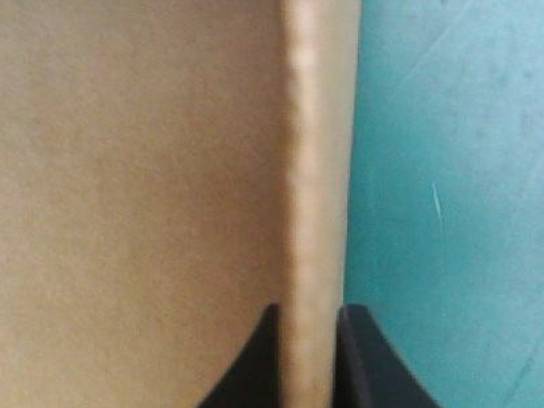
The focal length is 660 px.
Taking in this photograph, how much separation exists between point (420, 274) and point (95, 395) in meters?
0.103

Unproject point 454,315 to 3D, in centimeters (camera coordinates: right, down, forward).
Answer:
(5.3, 3.2, 18.9)

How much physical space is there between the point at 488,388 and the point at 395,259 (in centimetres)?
4.6

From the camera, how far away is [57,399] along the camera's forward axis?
0.205 m

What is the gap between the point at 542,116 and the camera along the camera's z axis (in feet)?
0.580

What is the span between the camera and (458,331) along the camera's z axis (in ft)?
0.621

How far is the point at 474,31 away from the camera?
0.581 ft

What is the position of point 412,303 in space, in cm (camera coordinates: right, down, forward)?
(4.1, 2.9, 19.1)

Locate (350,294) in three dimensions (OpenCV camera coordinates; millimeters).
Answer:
(23, 27, 194)

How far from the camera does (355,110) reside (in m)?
0.185

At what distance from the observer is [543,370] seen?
186 millimetres

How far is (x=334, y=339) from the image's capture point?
10.6cm

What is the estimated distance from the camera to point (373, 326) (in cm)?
11.0

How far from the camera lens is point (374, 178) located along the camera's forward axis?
18.7 cm

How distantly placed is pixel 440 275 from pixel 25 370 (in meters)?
0.126

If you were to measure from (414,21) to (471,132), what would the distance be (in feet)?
0.114

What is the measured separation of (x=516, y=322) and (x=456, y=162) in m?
0.049

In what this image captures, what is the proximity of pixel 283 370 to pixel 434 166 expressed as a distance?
105 millimetres
